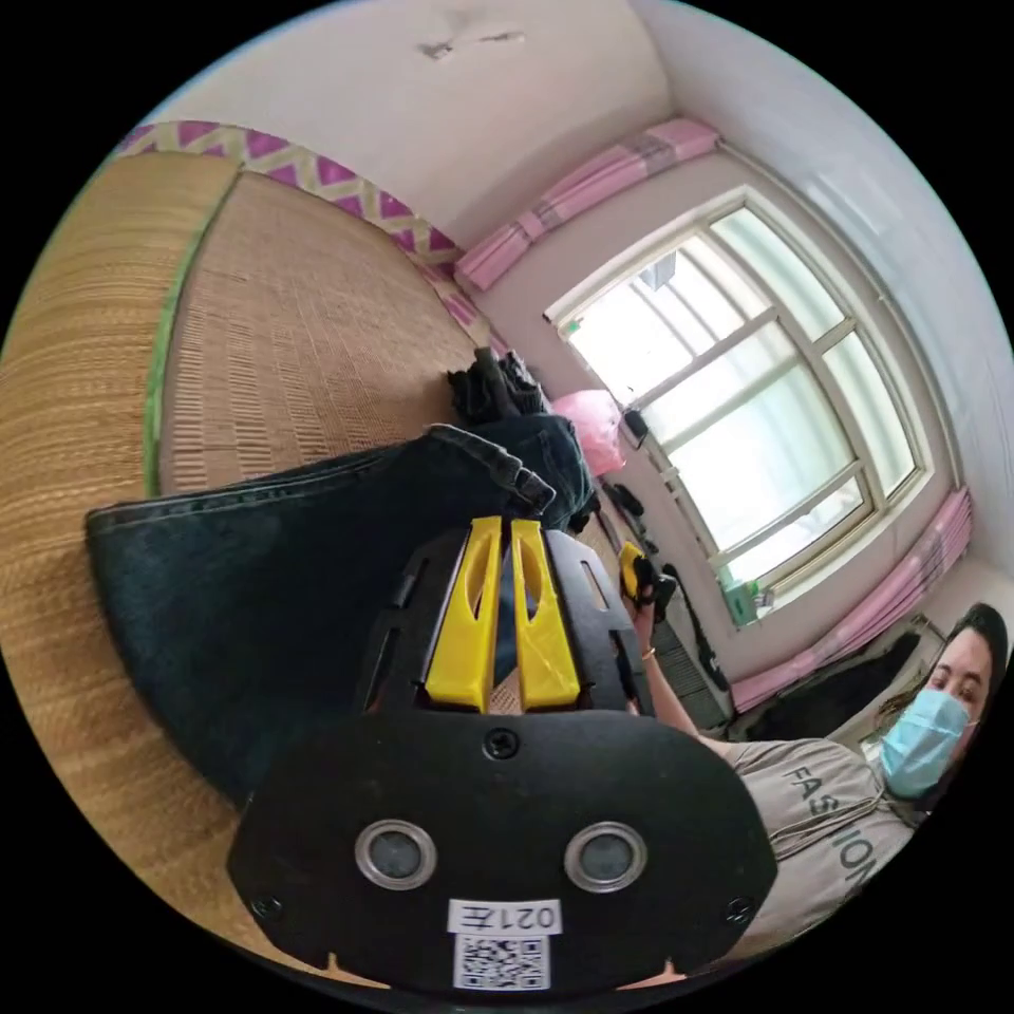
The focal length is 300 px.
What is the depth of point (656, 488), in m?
1.660
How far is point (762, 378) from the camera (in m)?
1.362
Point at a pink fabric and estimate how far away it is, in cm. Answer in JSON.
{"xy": [487, 255], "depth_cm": 154.2}
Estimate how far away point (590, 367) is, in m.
1.691
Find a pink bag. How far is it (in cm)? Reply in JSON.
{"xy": [597, 420], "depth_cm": 116.7}
